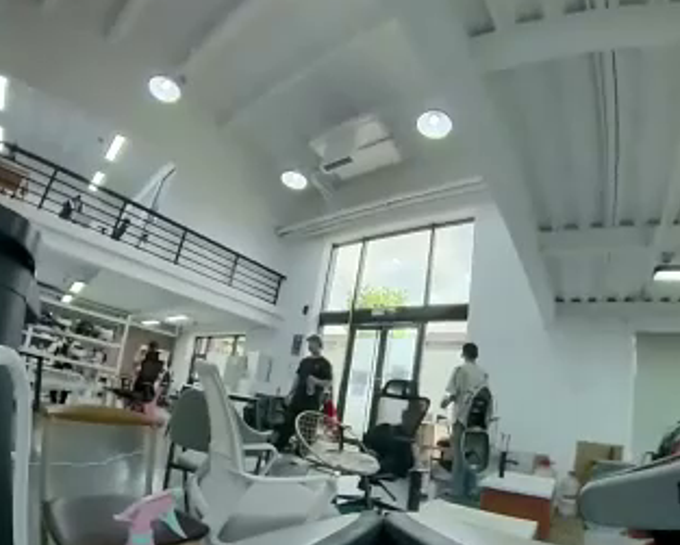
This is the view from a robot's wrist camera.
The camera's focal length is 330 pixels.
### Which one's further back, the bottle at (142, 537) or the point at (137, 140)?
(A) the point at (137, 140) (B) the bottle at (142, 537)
(A) the point at (137, 140)

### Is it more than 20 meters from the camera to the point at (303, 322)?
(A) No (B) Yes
(A) No

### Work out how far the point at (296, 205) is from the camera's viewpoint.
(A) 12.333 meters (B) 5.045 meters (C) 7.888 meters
(C) 7.888 meters

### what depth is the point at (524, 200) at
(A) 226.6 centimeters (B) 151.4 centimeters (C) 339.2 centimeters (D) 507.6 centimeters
(A) 226.6 centimeters

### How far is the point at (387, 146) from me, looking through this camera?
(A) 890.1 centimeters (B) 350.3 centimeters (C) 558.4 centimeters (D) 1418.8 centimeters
(C) 558.4 centimeters

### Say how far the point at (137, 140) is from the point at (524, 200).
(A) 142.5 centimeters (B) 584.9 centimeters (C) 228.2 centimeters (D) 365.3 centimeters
(B) 584.9 centimeters

